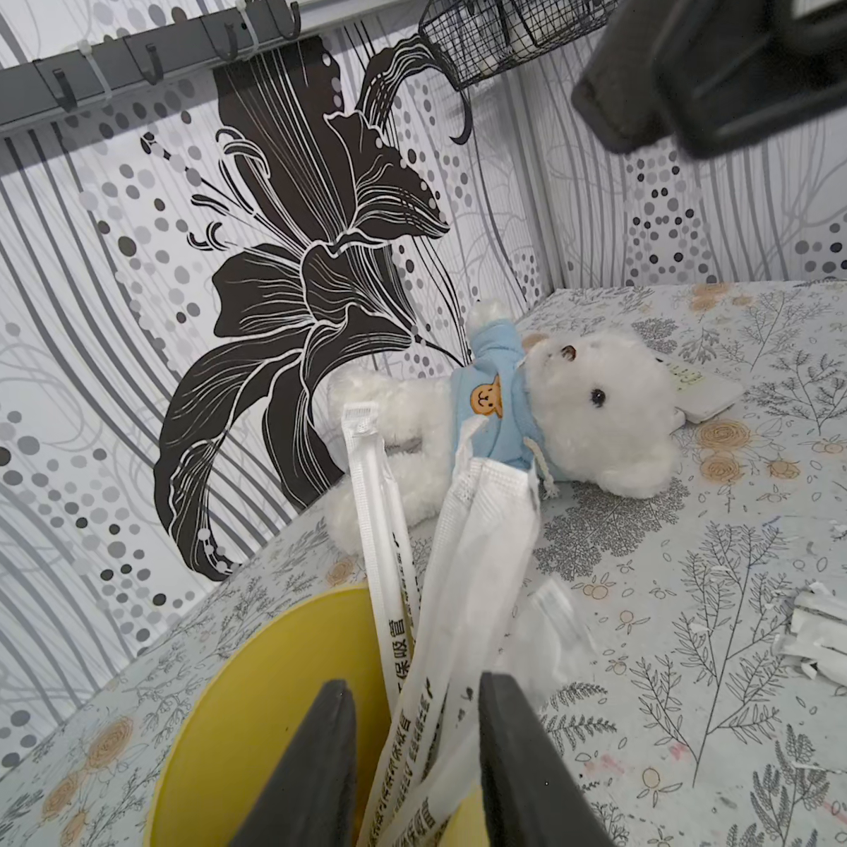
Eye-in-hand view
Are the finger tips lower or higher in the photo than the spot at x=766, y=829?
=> higher
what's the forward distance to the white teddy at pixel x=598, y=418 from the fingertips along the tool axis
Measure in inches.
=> 10.3
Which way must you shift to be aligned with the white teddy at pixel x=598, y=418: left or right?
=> right
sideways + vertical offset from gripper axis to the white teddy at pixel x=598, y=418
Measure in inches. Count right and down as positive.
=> [5.6, 2.7]
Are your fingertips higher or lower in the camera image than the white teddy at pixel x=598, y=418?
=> lower
